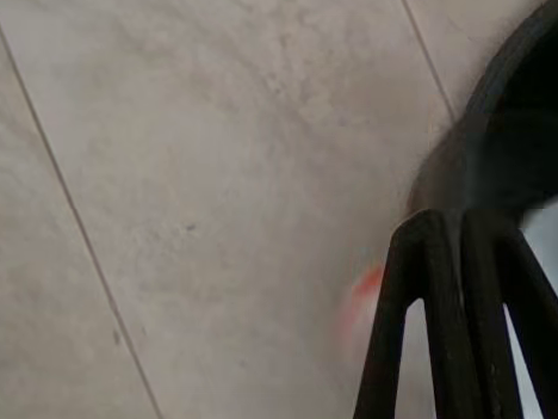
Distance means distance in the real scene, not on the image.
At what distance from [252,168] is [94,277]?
14.5cm

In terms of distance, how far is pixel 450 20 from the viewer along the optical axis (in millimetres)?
648

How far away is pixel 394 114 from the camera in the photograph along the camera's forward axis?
63.8cm

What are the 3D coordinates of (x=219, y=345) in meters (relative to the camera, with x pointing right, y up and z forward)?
(-0.045, -0.105, 0.611)

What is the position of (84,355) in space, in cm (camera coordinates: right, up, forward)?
(-14.5, -11.1, 60.9)

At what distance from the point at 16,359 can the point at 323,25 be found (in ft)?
1.151

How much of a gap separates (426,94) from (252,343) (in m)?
0.245

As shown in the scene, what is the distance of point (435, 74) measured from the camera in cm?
64.3

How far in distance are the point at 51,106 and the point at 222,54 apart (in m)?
0.136

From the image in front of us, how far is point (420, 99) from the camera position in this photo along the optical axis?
0.640 meters

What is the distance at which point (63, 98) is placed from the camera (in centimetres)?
63.7

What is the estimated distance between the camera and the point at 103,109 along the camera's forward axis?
636mm

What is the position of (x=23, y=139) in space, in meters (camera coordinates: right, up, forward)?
(-0.191, 0.052, 0.632)

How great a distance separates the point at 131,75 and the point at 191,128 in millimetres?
61

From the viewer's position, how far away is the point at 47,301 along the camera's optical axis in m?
0.614

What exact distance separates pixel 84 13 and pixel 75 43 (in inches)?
0.97

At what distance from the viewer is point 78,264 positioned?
0.618 meters

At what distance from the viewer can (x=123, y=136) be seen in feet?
2.076
